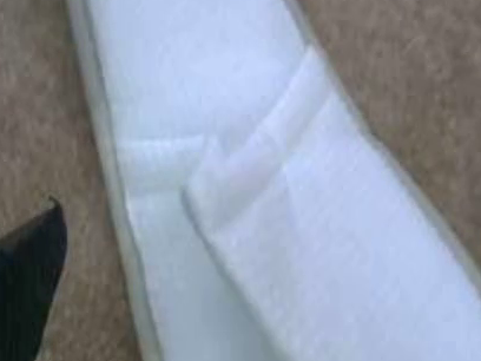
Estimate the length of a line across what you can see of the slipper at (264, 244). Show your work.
True size ≈ 9.8 cm
Edges: (128, 293), (418, 190)
Size in pixels = sqrt((418 - 128)^2 + (293 - 190)^2) = 308 px
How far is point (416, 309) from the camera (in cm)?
16.5
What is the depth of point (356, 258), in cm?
17.1
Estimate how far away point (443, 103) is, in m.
0.216
